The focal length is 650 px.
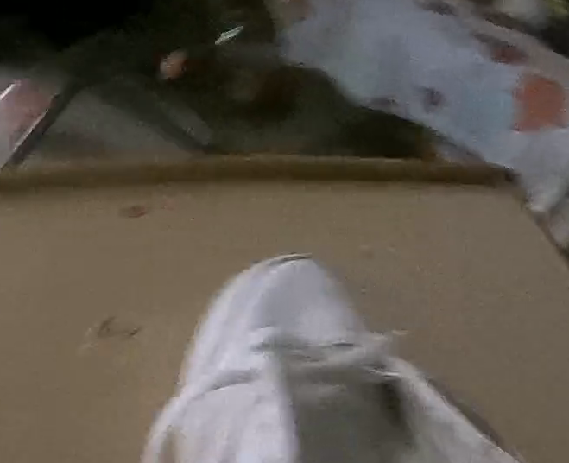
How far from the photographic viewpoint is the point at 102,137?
125.9cm

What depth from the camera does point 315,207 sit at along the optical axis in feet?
1.341

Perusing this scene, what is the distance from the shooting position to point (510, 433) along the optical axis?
11.54 inches

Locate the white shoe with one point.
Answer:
[292,419]

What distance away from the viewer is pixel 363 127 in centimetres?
147.5

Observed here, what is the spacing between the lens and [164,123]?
1024mm

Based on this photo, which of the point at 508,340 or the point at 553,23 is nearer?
the point at 508,340

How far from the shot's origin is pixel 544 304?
377 millimetres

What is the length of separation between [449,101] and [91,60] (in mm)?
540

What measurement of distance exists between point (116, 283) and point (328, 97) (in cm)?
123.5

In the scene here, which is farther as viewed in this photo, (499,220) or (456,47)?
(456,47)

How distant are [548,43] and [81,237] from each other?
101.8cm

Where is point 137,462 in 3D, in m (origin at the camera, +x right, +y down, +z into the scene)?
(-0.061, 0.093, 0.248)

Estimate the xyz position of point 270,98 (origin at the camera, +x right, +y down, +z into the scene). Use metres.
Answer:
(-0.030, -0.301, 1.434)

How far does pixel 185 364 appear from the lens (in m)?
0.294

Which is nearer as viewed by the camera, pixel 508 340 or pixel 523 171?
pixel 508 340

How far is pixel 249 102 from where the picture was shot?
4.617 ft

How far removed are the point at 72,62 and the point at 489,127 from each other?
0.601 metres
